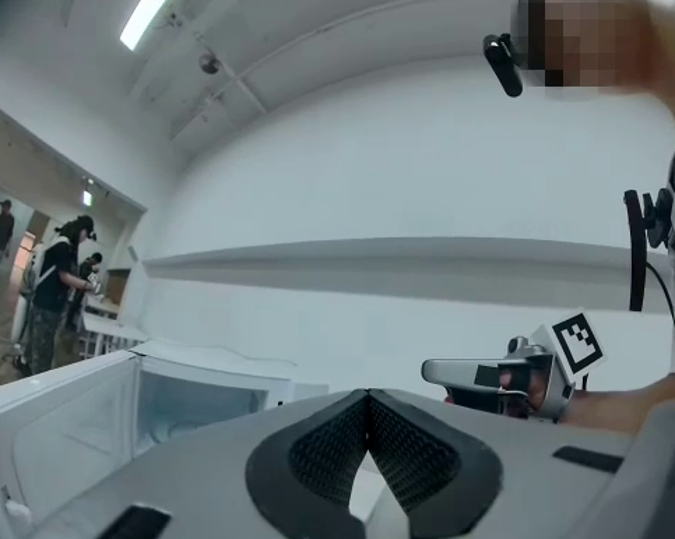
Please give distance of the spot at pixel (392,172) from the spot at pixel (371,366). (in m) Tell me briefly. Roughly 0.747 m.
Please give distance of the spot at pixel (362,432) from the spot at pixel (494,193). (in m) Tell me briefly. Roughly 0.760 m.
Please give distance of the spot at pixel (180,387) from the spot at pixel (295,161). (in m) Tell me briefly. Roughly 1.186 m.
